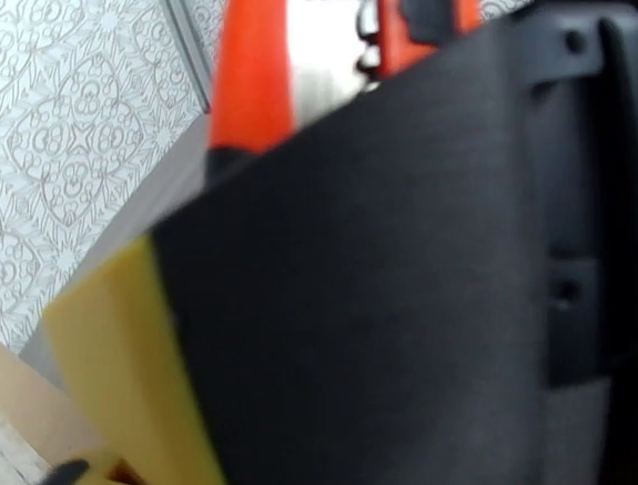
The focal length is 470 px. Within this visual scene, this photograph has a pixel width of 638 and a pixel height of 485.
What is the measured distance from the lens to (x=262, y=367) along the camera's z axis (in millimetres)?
39

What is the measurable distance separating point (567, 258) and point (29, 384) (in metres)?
0.318

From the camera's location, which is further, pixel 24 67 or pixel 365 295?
pixel 24 67

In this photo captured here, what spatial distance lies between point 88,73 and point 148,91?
0.382 ft

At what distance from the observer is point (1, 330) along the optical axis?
0.474m

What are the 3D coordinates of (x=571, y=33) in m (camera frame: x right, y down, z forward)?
(0.030, -0.024, 0.045)

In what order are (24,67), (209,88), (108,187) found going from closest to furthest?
(24,67), (108,187), (209,88)

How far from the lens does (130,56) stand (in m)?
0.585

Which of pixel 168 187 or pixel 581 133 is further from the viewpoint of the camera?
pixel 168 187

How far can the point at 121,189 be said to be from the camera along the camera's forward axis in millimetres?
631

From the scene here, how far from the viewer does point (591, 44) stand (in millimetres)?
45

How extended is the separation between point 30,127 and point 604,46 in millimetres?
588

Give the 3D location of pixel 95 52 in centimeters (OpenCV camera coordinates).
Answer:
(-30.2, -24.6, 53.1)

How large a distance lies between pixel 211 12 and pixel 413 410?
70.0cm

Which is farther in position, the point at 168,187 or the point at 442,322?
the point at 168,187

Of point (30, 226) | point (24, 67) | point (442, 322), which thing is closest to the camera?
point (442, 322)

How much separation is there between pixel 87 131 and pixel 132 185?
119mm

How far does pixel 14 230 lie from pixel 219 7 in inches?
16.59

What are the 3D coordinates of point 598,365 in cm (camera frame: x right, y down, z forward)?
(3.6, 1.7, 5.1)

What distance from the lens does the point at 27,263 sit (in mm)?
503

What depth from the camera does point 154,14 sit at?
60.0 cm

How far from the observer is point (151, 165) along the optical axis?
0.674m

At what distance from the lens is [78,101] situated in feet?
1.729
